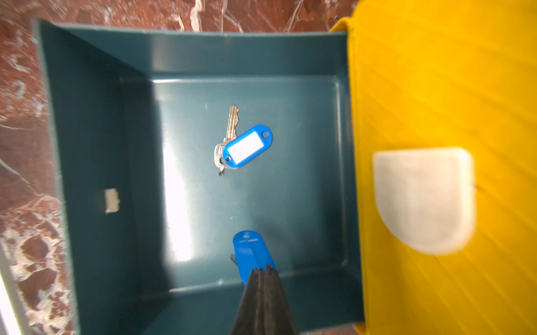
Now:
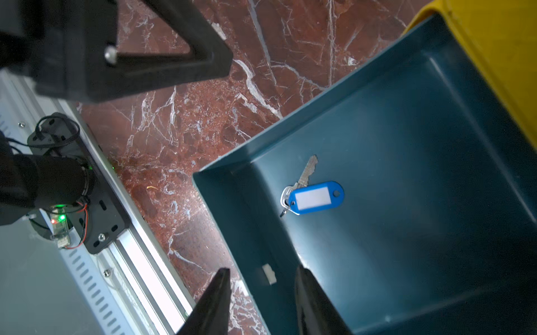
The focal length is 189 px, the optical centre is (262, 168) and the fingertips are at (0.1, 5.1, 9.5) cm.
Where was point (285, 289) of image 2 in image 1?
[128, 228]
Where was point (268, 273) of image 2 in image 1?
[110, 199]
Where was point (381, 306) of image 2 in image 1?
[220, 270]
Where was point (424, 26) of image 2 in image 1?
[340, 41]
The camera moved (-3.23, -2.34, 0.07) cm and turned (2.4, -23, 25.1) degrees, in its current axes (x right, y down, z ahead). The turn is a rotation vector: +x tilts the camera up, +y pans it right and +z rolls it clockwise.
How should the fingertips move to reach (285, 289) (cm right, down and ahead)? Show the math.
In image 1: (128, 228)
Lens distortion: small
Without the rotation = (128, 228) rotated by (-2.4, 23, -25.1) degrees = (250, 257)
Parallax in x = 250 - 285 = -35 px
Pixels from centre = 250 - 262 = -12 px
Depth = (focal length · move right - pixels from centre · move ahead) / parallax = (189 · (-3.23) - (-12) · 0.07) / (-35) = (-610.47 - (-0.84)) / (-35) = -609.63 / (-35) = 17.4 cm
Right of the camera ≈ 2.1 cm
Down from the camera ≈ 10.4 cm
From the fingertips = (right, down, depth) - fingertips = (2.1, 10.4, 17.4) - (0.1, 5.1, 9.5) = (2.0, 5.3, 7.9) cm
Between the fingers? no
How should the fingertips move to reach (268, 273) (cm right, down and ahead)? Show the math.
In image 1: (110, 199)
Lens distortion: small
Without the rotation = (110, 199) rotated by (-2.4, 23, -25.1) degrees = (228, 238)
Parallax in x = 228 - 268 = -40 px
Pixels from centre = 228 - 262 = -34 px
Depth = (focal length · move right - pixels from centre · move ahead) / parallax = (189 · (-3.23) - (-34) · 0.07) / (-40) = (-610.47 - (-2.38)) / (-40) = -608.09 / (-40) = 15.2 cm
Right of the camera ≈ 0.5 cm
Down from the camera ≈ 7.8 cm
From the fingertips = (right, down, depth) - fingertips = (0.5, 7.8, 15.2) - (0.1, 5.1, 9.5) = (0.4, 2.7, 5.7) cm
Between the fingers? no
